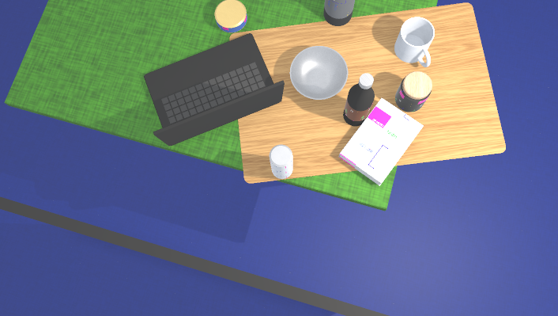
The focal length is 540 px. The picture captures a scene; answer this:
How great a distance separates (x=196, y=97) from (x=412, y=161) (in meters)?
0.571

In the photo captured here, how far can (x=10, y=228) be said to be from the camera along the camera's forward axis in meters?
2.087

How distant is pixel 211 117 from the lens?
4.044 feet

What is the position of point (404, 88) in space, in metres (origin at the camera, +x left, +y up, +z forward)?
(-0.296, 0.165, 1.284)

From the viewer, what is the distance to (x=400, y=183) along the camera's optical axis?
2086 mm

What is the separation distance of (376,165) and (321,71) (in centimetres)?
28.8

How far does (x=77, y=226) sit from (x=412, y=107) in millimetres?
831

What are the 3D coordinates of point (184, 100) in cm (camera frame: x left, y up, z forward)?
(24.5, 14.8, 138.7)

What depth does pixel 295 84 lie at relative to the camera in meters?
1.365

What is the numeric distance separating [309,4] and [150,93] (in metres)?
0.490

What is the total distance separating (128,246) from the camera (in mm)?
902

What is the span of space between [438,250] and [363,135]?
0.884 meters

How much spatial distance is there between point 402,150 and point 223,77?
0.493m

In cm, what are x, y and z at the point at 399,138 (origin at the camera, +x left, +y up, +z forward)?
(-29.4, 4.8, 132.5)

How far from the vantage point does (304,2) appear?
1.461 metres

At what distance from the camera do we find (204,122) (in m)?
1.251

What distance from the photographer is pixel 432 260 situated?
6.598 feet

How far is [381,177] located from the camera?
4.273ft
